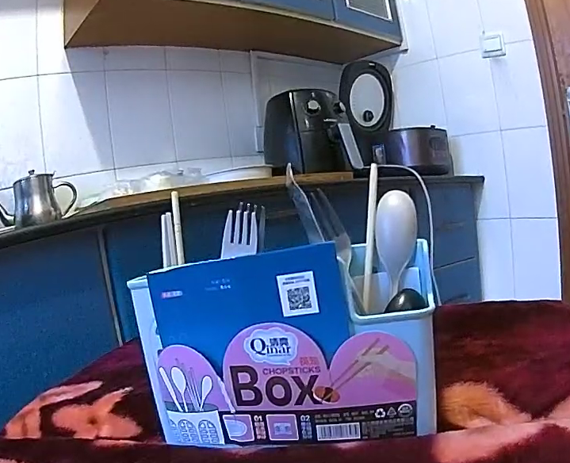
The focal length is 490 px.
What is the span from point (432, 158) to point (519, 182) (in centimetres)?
29.8

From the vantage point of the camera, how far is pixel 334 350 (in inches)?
10.47

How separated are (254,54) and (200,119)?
1.106 feet

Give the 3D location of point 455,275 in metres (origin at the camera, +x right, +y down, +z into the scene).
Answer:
(0.528, 0.124, 1.448)

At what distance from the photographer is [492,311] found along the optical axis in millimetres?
515

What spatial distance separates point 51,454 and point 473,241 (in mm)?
1486

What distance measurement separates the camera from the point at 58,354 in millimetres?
675

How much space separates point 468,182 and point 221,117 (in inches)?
31.95

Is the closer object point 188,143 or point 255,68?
point 188,143

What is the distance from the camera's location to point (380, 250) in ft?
1.042

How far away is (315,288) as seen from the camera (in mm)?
266

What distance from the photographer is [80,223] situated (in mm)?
711

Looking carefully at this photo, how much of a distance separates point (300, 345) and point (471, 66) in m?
1.537

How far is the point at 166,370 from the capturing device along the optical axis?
0.296 meters

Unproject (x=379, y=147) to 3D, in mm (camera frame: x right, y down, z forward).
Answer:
(294, -279, 1537)

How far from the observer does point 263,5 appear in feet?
4.141

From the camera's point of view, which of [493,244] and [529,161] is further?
[493,244]

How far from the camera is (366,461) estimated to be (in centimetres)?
23.7

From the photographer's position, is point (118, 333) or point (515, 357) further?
point (118, 333)

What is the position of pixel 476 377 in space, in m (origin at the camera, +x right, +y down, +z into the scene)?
(0.144, 0.106, 0.334)

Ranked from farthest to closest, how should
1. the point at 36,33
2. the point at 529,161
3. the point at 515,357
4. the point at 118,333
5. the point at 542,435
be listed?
the point at 529,161 > the point at 36,33 > the point at 118,333 > the point at 515,357 > the point at 542,435

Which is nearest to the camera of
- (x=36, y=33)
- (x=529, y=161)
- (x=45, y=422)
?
(x=45, y=422)

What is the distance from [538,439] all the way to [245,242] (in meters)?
0.228
